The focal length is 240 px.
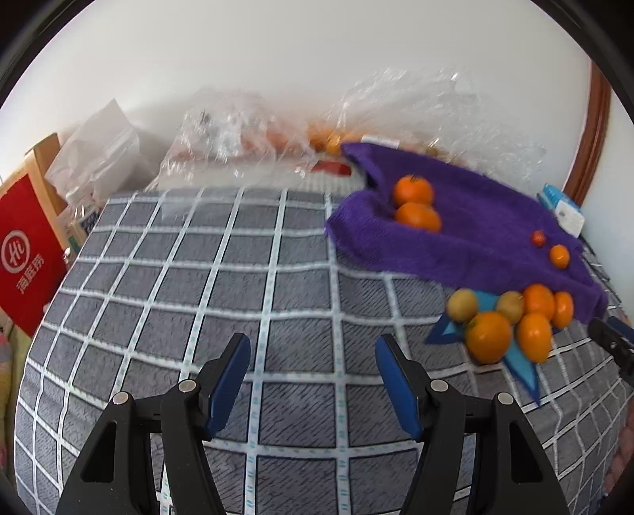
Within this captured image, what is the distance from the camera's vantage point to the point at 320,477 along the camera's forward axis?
3.26 inches

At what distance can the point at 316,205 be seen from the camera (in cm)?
22.0

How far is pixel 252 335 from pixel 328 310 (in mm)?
47

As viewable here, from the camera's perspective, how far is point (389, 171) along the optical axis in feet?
0.923

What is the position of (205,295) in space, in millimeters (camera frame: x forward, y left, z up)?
(150, 71, -14)

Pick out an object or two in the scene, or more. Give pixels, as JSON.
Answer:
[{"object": "red box", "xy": [23, 254]}]

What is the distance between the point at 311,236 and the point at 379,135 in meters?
0.248

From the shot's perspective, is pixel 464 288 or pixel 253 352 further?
pixel 464 288

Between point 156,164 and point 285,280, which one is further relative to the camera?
point 156,164

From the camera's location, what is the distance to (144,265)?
16.1 cm

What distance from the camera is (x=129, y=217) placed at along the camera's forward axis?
0.624ft

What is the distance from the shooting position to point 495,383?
114 millimetres

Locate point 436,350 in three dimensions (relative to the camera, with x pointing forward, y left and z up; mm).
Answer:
(133, -76, -47)

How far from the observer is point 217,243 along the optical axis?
182mm

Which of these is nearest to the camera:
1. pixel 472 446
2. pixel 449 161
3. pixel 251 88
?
pixel 472 446

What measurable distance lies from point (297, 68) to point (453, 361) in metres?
0.464

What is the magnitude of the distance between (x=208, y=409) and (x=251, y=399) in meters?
0.051

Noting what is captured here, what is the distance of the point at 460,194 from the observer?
0.928 ft
